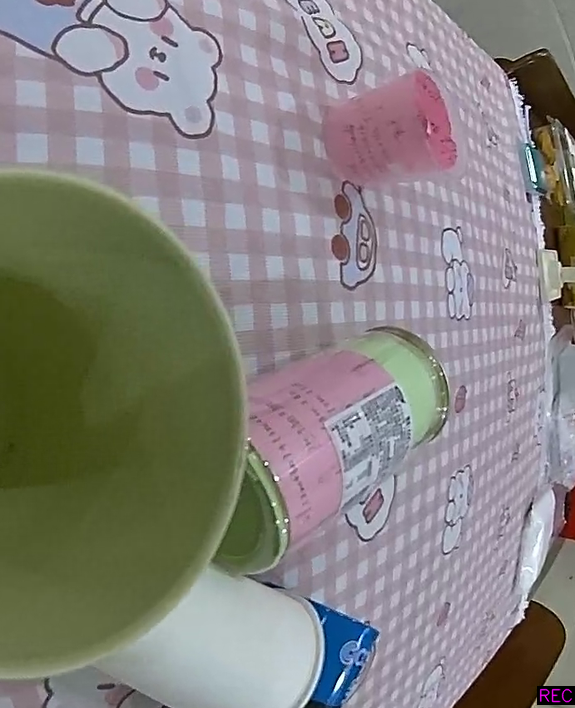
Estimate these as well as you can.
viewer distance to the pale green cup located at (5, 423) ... 13.7 centimeters
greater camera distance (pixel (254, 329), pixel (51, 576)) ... Pixel (254, 329)
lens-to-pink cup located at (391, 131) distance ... 25.7 centimeters
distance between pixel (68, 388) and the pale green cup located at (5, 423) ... 3.9 centimeters
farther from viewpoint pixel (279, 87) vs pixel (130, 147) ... Pixel (279, 87)
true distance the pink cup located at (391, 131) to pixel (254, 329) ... 13.3 centimeters
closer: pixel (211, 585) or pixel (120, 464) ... Pixel (120, 464)
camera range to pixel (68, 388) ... 11.8 centimeters
